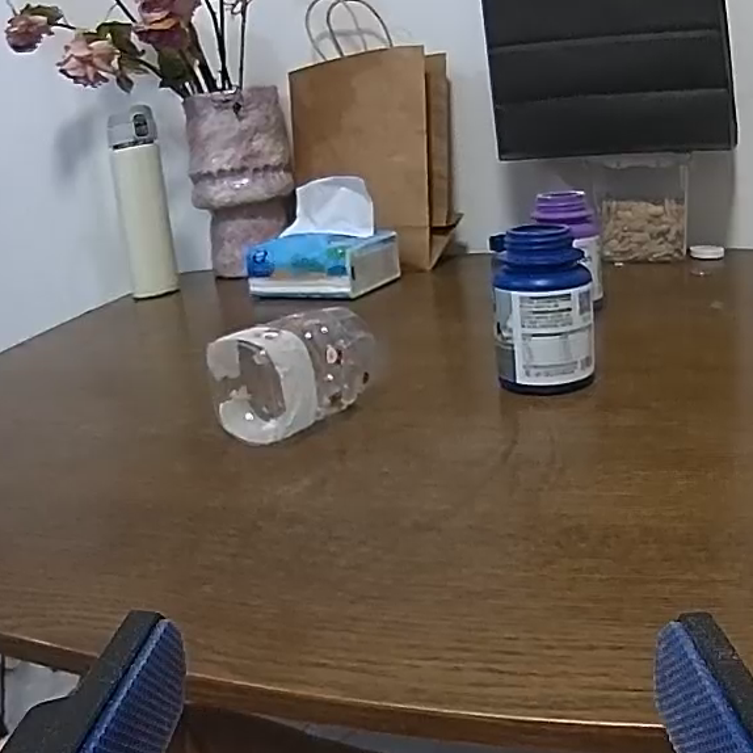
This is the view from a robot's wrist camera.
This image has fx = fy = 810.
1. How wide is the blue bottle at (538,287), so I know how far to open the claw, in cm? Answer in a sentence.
The blue bottle at (538,287) measures 6.0 cm across.
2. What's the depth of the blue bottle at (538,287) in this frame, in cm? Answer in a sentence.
The distance from the camera to the blue bottle at (538,287) is 47.1 cm.
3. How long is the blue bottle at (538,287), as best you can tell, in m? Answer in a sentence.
The overall length of the blue bottle at (538,287) works out to 0.103 m.
